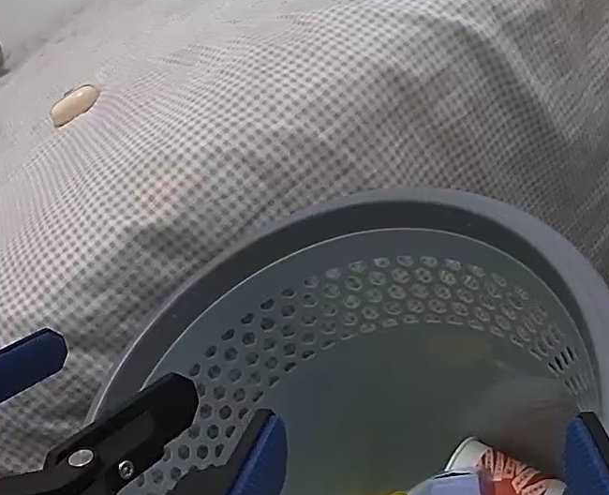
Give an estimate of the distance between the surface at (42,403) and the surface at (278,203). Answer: 183 millimetres
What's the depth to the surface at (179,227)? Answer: 319 millimetres
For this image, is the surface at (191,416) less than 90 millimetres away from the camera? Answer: No
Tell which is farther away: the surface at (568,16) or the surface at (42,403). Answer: The surface at (568,16)
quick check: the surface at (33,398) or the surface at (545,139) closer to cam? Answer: The surface at (33,398)
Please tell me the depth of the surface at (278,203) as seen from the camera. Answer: 336 millimetres
